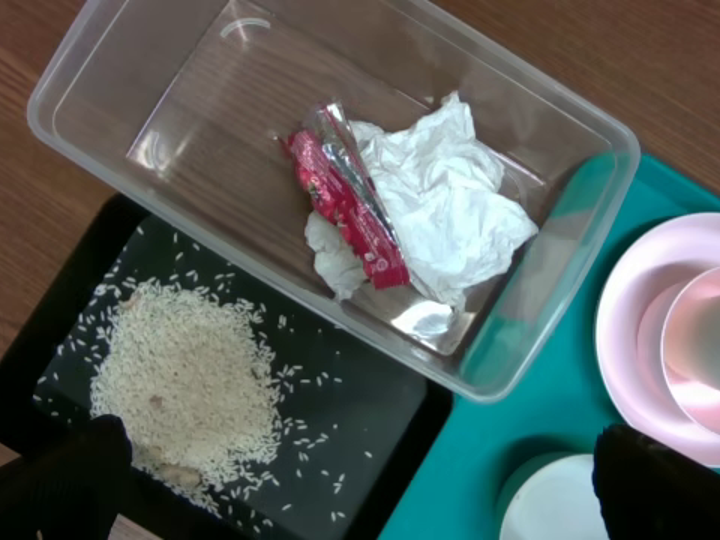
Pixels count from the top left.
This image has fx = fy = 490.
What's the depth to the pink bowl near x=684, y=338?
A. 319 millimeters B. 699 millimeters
A
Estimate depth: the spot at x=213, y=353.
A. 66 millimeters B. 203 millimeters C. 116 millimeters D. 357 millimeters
D
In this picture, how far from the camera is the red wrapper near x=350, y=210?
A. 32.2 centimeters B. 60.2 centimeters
A
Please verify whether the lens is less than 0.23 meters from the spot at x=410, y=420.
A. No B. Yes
A
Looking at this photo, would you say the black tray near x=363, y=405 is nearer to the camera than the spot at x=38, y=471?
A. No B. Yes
A
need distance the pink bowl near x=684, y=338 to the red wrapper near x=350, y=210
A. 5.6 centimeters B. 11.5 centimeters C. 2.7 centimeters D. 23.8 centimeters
D
